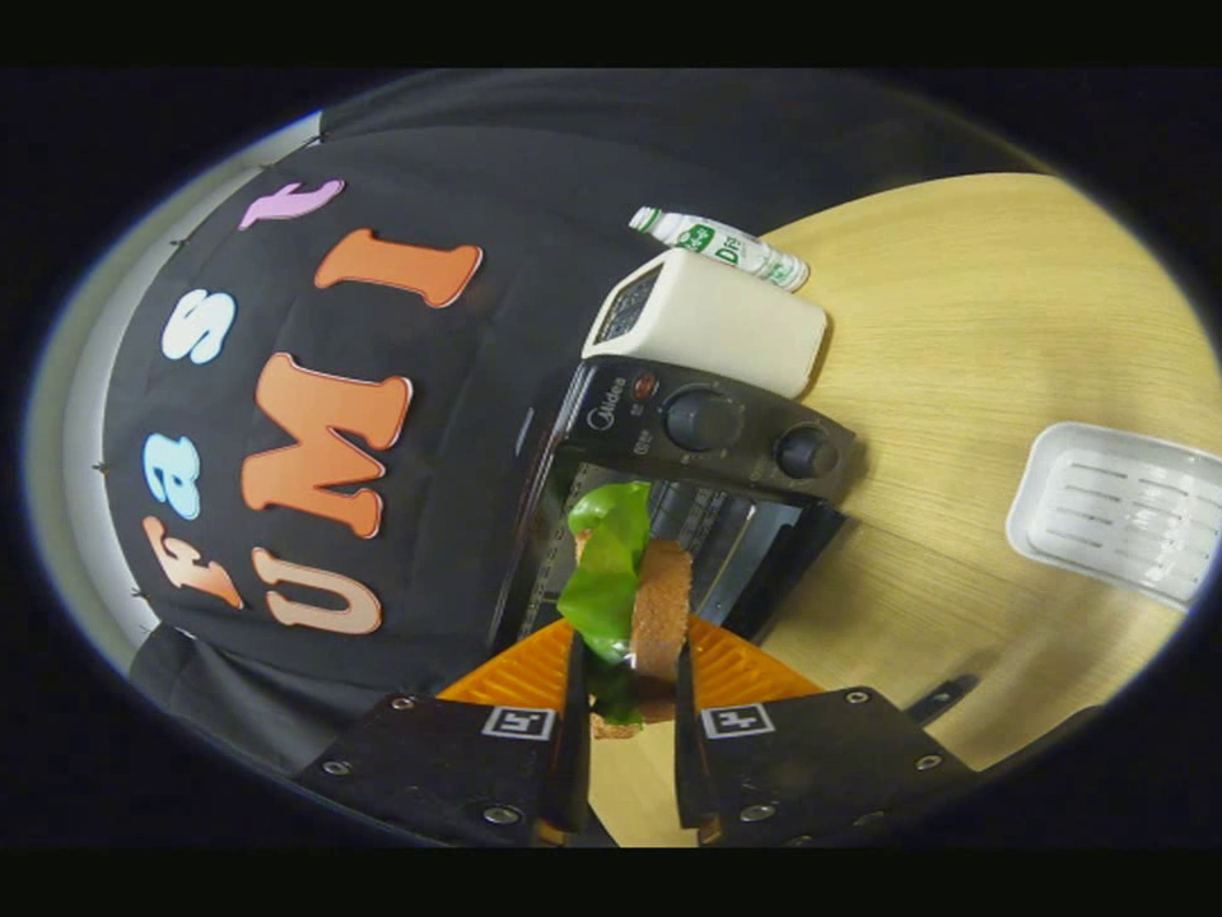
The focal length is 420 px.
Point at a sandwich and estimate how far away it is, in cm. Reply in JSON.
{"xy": [626, 603], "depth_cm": 11.9}
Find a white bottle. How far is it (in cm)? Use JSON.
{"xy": [684, 231], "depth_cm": 33.8}
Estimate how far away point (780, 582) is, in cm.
26.8
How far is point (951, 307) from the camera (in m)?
0.19
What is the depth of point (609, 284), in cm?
67.0
